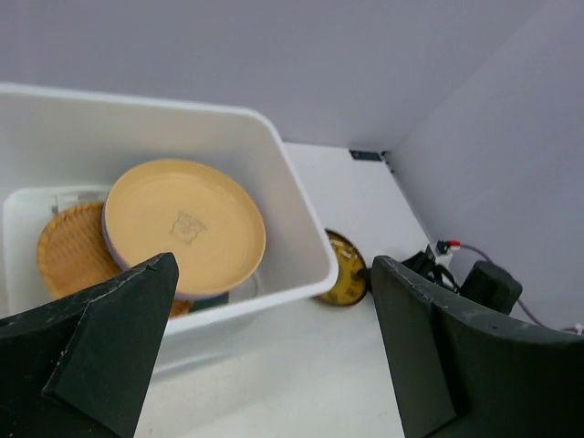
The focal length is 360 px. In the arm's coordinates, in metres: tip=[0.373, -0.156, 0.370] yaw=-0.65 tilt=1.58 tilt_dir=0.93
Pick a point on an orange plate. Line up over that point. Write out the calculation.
Orange plate: at (182, 224)
Spot straight below the gripper: (131, 417)
Gap right in the picture ≈ -0.007 m (measured parallel to the ground, though from here the point appears right of the landing spot)
Gap up in the picture ≈ 0.209 m
Picture right, in the arm's axes = (cos(yaw), sin(yaw)) = (cos(-0.65), sin(-0.65)) = (0.796, -0.605)
Picture up, in the arm's axes = (-sin(yaw), cos(yaw)) = (0.605, 0.796)
Move = gap right · picture right + gap up · picture up = -0.007 · (0.796, -0.605) + 0.209 · (0.605, 0.796) = (0.121, 0.171) m
Target = tip + move = (0.373, -0.156) + (0.121, 0.171) = (0.494, 0.015) m
Length of the move = √(0.121² + 0.171²) = 0.209 m
Lined up before moving (within 0.02 m)? 0.209 ≥ 0.02, so no
